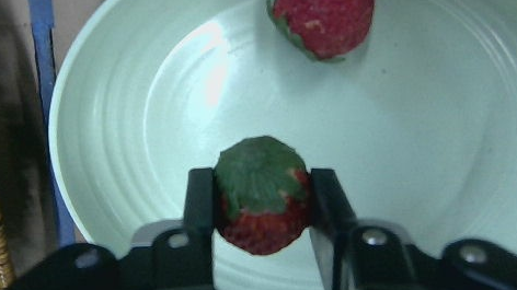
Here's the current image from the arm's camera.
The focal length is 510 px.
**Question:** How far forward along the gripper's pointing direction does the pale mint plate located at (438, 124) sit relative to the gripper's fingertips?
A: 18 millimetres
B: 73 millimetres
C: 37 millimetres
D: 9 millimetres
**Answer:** C: 37 millimetres

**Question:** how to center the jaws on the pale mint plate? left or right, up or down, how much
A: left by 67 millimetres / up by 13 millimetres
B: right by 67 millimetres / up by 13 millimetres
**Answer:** B: right by 67 millimetres / up by 13 millimetres

